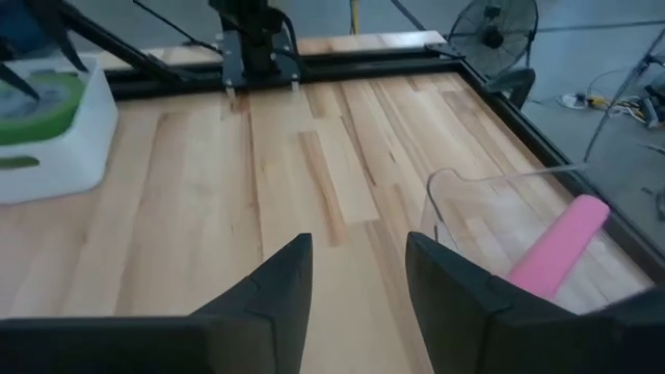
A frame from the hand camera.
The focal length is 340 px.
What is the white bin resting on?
The white bin is on the wooden table.
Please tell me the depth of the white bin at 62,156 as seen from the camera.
Roughly 14.2 inches.
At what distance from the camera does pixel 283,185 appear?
Roughly 16.6 inches.
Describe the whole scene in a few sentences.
A dark gripper reaches over a light wooden tabletop with a dark frame around its edge. A white bin with something green in it sits on the left, and a clear container and a pink rounded object are on the right. Behind the table there is a fan and some cables on a grey floor.
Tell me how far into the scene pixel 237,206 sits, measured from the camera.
Roughly 15.6 inches.
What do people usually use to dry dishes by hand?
A dish towel
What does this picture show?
It shows a robot gripper's view of a wooden table with a white bin on one side and a clear container and a pink object on the other.
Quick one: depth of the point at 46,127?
Roughly 14.8 inches.
